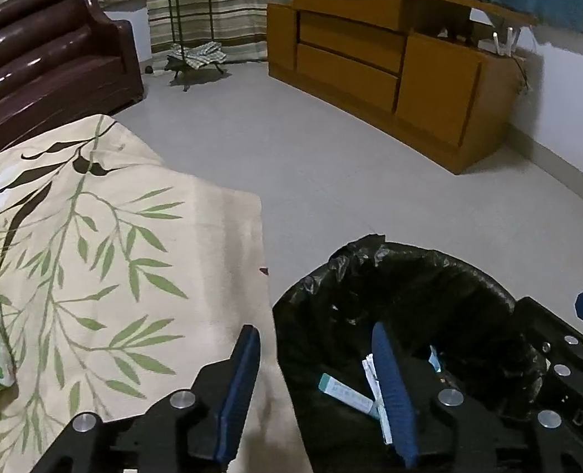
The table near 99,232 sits 19.0 cm from the camera.
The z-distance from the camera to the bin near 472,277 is 29.0 cm.
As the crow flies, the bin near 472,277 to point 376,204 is 84.7 cm.
